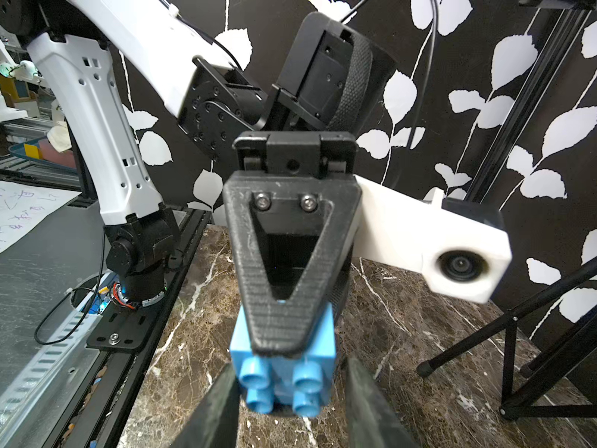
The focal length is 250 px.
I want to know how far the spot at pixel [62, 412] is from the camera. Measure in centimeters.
26.1 cm
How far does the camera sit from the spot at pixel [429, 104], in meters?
0.630 m
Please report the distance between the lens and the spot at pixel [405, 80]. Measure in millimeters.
600 mm
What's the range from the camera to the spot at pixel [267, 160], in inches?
5.0 in
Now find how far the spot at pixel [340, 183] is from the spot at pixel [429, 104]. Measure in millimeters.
641 mm
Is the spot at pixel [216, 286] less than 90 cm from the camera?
yep
